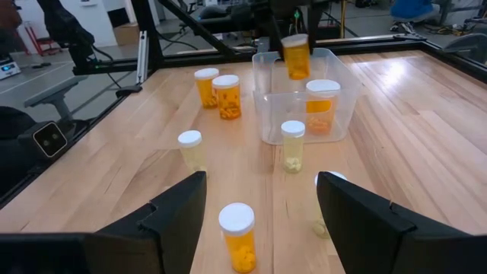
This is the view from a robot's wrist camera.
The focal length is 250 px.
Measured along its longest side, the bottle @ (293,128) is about 0.061 m.
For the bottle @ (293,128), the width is 0.021 m.
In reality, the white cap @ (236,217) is 0.025 m wide.
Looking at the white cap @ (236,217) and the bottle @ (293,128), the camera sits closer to the white cap.
